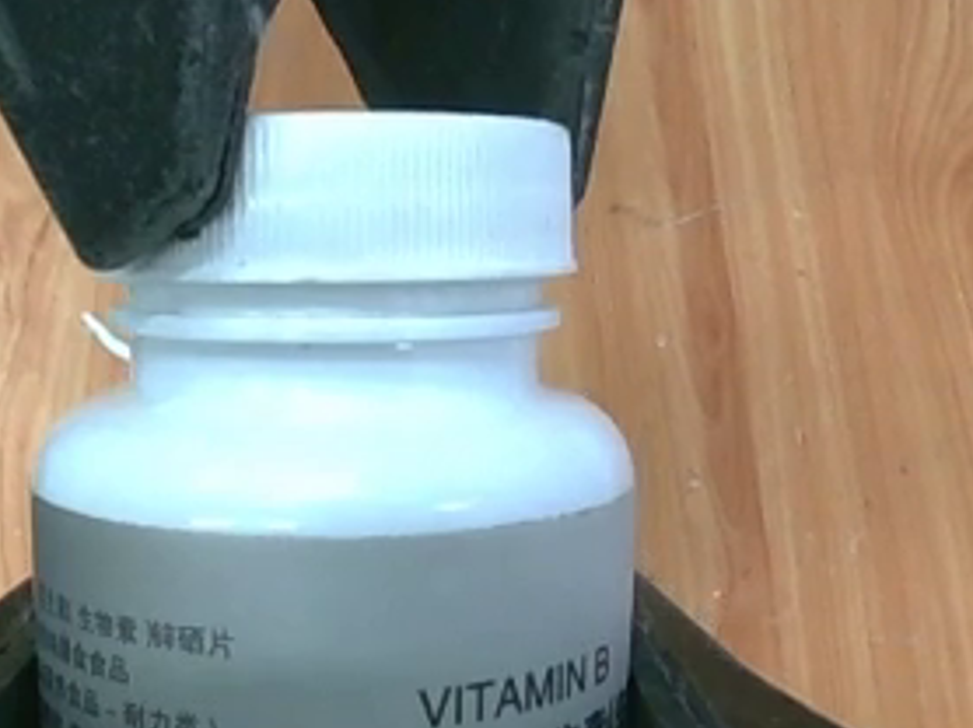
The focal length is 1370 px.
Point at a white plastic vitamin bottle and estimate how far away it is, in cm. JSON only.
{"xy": [334, 547], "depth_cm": 9.1}
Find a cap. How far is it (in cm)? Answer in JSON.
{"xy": [341, 197], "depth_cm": 9.4}
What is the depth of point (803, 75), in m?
0.396
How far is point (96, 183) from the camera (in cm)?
9.4
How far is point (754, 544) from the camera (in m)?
0.360
